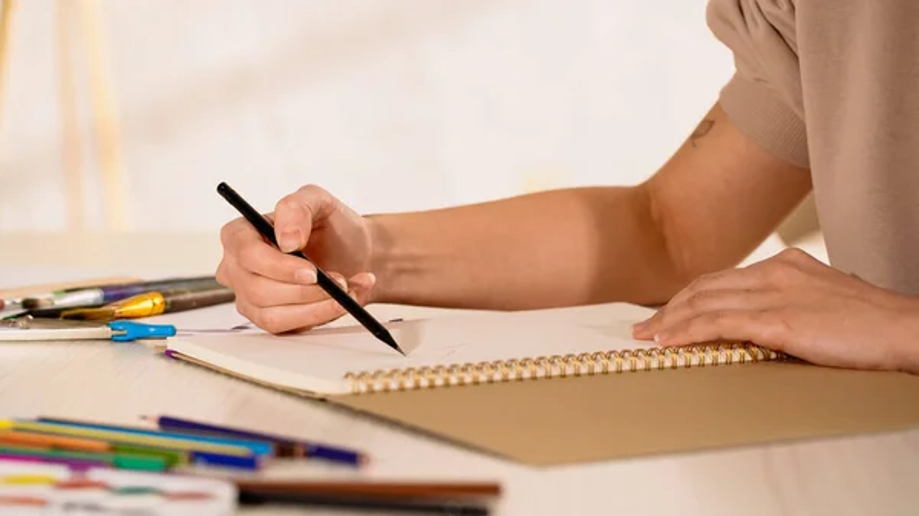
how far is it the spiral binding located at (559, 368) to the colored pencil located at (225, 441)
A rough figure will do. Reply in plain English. The real-world distance between the spiral binding located at (559, 368) and the colored pencil located at (225, 441) is approximately 10 inches.
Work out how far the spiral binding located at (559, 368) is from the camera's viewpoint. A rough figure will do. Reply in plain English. The distance between the lens and the spiral binding located at (559, 368) is 43 inches.
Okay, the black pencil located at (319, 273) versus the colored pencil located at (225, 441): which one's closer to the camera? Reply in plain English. For the black pencil located at (319, 273) versus the colored pencil located at (225, 441), closer to the camera is the colored pencil.
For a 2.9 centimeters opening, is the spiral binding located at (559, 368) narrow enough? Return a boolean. True
